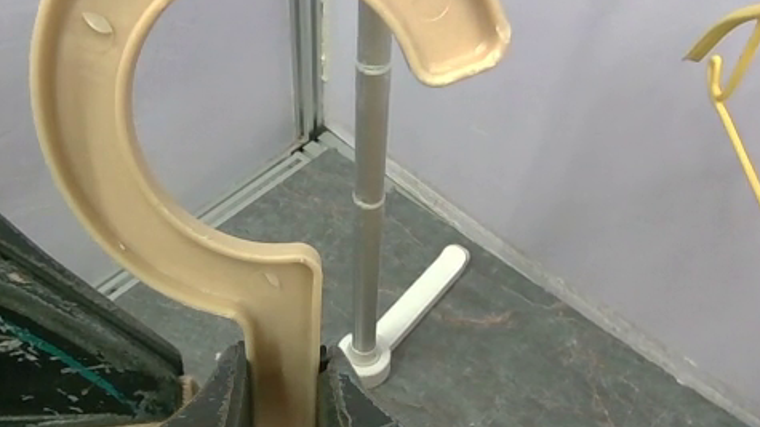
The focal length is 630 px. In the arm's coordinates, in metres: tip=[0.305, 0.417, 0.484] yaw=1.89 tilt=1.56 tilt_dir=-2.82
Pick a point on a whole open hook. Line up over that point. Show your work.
Whole open hook: at (103, 117)
Spot straight below the gripper: (286, 365)
Error right in the image ~ -0.027 m
Error up in the image ~ 0.010 m
Image right, in the arm's axes = (cos(yaw), sin(yaw)) = (cos(1.89), sin(1.89)) = (-0.314, 0.949)
Image up, in the arm's axes = (-sin(yaw), cos(yaw)) = (-0.949, -0.314)
Move = error right * image right + error up * image up = -0.027 * (-0.314, 0.949) + 0.010 * (-0.949, -0.314) = (-0.001, -0.029) m
Target = tip + move = (0.305, 0.417) + (-0.001, -0.029) = (0.304, 0.388) m
Distance to move = sqrt((-0.001)**2 + (-0.029)**2) = 0.029 m
Lined up before moving (within 0.02 m)? 0.029 >= 0.02, so no
